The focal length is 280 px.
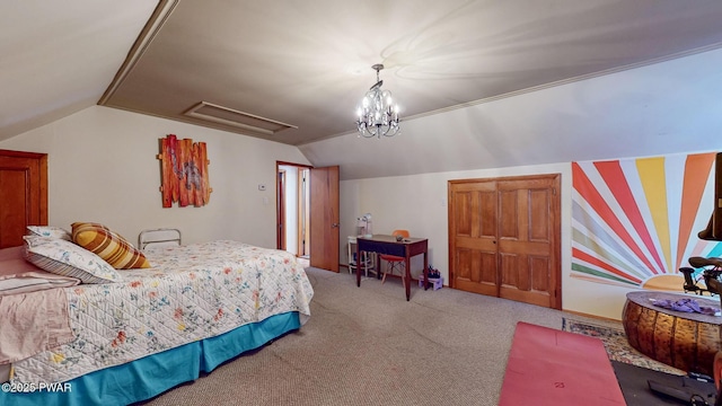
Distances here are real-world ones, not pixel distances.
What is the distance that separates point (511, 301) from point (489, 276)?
16.6 inches

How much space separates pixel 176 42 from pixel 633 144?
4.37m

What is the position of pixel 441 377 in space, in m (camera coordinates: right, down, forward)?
(0.63, 1.36, 2.20)

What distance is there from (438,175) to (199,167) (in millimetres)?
3582

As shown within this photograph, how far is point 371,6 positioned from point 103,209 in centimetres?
360

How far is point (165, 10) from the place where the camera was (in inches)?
64.1

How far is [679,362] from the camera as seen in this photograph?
2242 mm

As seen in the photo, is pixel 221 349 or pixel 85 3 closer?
pixel 85 3

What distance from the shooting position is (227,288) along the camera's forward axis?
2354 millimetres

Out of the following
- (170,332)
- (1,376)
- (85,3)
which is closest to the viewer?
(85,3)

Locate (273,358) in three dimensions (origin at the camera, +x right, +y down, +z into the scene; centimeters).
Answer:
(-76, 135, 246)

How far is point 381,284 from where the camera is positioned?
4.62m

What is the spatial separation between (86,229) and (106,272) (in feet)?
1.73

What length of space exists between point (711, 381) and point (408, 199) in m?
3.66

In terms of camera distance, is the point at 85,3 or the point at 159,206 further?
the point at 159,206

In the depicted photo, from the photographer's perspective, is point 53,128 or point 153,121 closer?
point 53,128

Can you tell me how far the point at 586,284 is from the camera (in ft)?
11.2

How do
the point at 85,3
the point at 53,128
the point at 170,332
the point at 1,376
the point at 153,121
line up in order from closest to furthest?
the point at 85,3 → the point at 1,376 → the point at 170,332 → the point at 53,128 → the point at 153,121

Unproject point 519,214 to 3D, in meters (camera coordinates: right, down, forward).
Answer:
(2.18, 0.16, 3.88)

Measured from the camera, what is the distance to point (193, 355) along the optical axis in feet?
7.01

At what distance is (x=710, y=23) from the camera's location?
1823 millimetres

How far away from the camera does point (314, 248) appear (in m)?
5.84

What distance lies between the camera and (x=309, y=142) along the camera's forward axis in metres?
5.06
